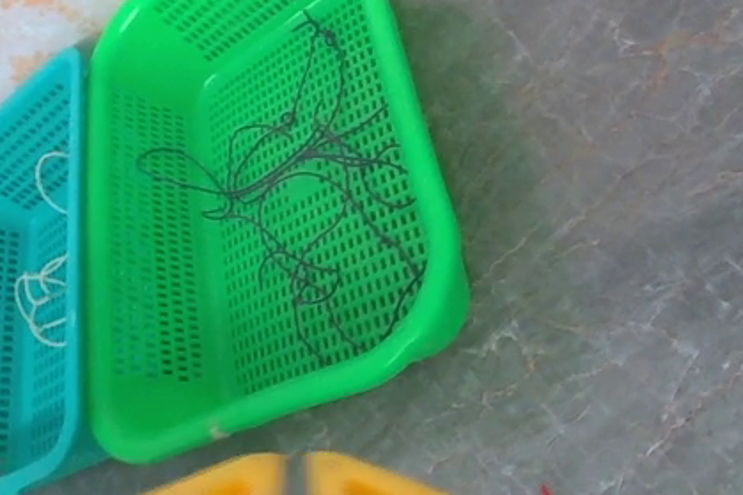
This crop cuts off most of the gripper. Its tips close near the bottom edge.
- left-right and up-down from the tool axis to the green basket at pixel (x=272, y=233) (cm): left by 1.8 / down by 15.5
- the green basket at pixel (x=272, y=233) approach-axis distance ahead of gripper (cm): 38.2
